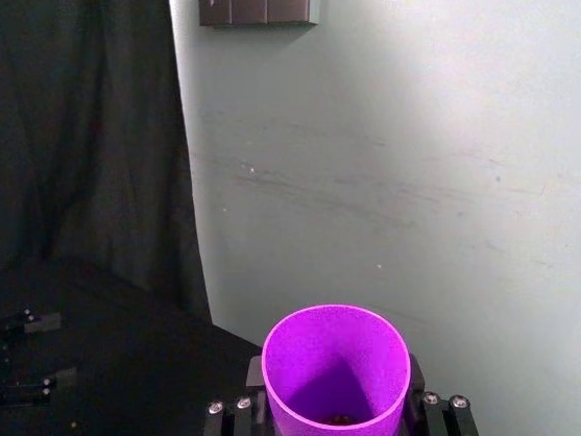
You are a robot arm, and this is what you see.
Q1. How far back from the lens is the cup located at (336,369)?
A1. Close to 161 mm.

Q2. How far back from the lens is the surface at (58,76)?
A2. Close to 798 mm.

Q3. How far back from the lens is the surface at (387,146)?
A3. Close to 724 mm.

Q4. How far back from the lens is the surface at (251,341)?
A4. Close to 1079 mm.

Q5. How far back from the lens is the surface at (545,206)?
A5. Close to 606 mm.

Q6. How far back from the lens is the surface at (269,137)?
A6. Close to 866 mm.

